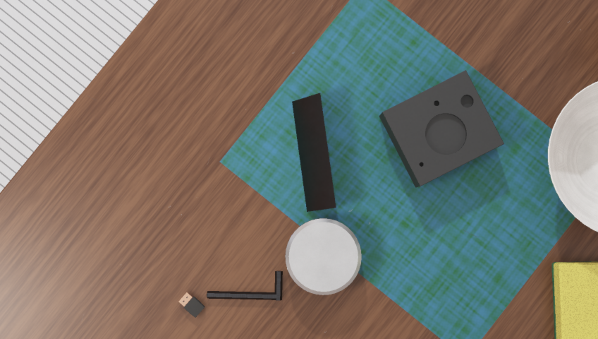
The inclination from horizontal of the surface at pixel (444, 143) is 0 deg.
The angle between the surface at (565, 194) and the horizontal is 50 deg.
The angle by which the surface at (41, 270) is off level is 0 deg.
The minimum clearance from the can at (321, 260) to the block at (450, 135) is 9 cm.
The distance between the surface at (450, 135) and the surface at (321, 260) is 20 cm.
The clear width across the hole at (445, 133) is 5 cm.
